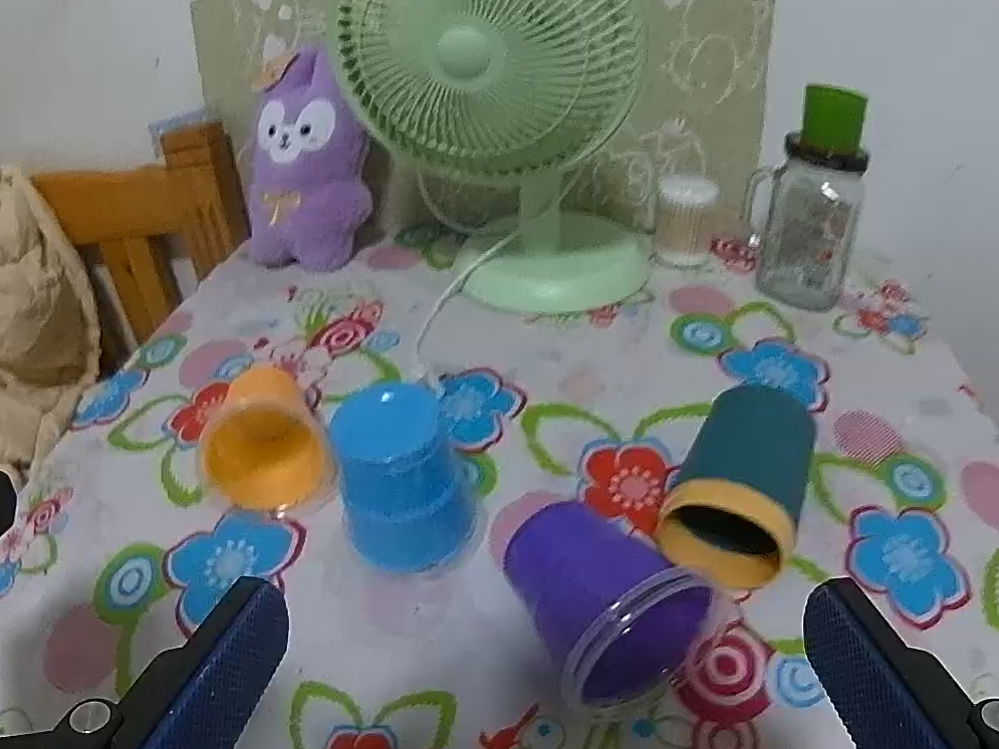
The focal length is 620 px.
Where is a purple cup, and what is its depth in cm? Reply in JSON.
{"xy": [614, 613], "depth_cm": 20.6}
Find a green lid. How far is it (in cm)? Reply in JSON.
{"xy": [832, 114], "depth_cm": 40.4}
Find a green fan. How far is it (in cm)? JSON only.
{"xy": [487, 20], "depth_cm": 31.8}
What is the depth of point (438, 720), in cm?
24.1
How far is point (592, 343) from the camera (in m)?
0.458
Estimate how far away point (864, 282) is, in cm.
54.1
